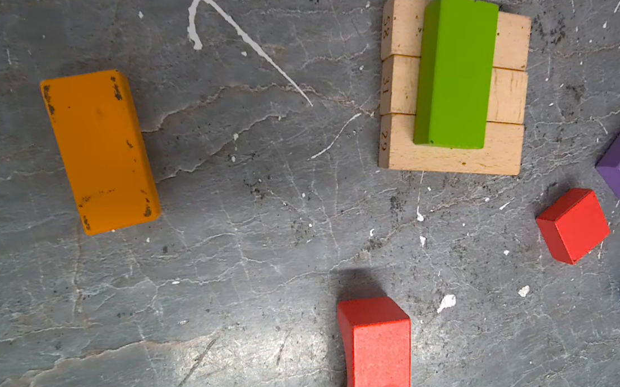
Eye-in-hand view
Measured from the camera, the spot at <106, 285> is 176 millimeters away.
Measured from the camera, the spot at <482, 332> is 215 millimeters away.
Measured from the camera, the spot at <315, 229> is 191 millimeters away.
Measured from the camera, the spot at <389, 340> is 172 millimeters away.
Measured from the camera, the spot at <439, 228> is 204 millimeters away.
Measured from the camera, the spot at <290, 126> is 185 millimeters away.
